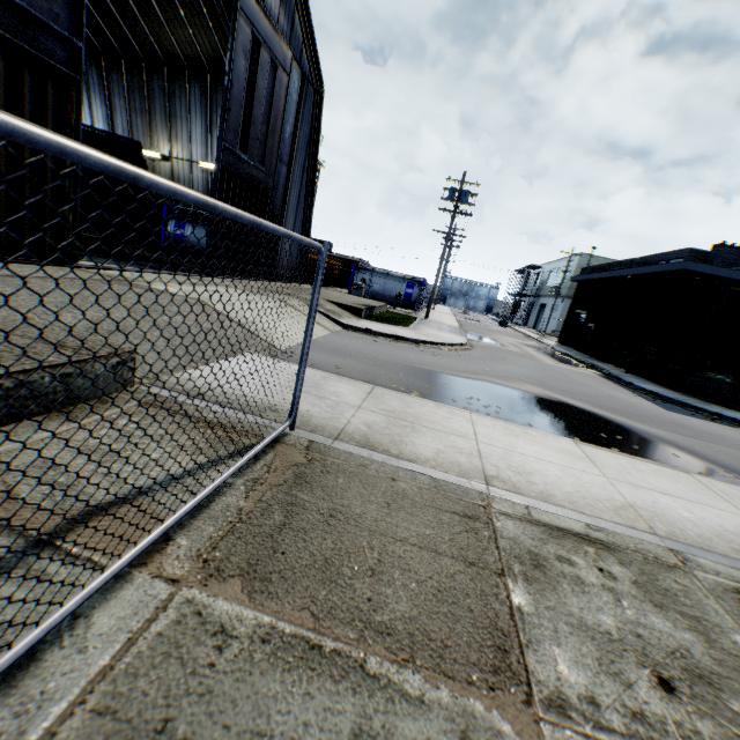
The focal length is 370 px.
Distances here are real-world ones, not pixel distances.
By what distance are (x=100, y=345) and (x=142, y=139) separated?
2755 cm

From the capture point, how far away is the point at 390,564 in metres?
2.72

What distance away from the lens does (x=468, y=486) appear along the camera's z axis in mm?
4137

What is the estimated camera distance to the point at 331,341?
11539mm

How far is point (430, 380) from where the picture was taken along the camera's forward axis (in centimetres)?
946

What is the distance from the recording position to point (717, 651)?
2.63m

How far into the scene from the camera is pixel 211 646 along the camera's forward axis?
189cm

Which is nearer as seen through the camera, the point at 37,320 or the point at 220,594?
the point at 220,594

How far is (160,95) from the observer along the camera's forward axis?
75.5ft

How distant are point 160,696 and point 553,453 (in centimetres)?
558

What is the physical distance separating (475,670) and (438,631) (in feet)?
0.88

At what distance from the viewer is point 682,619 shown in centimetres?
287

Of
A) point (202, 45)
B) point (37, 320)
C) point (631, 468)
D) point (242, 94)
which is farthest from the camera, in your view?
point (202, 45)

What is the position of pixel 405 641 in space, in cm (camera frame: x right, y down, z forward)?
(21, 159, 217)

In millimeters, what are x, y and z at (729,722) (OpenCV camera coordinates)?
(2069, 2030, 2133)

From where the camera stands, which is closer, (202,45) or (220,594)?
(220,594)

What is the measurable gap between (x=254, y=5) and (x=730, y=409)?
25120mm

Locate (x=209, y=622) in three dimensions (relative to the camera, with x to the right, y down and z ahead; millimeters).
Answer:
(-871, 1374, 2012)

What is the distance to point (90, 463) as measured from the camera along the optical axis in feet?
10.1

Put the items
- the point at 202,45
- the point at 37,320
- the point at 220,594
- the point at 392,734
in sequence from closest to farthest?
1. the point at 392,734
2. the point at 220,594
3. the point at 37,320
4. the point at 202,45

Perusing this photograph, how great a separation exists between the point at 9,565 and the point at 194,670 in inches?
49.4

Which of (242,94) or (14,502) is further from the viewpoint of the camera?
(242,94)

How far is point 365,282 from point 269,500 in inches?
1199
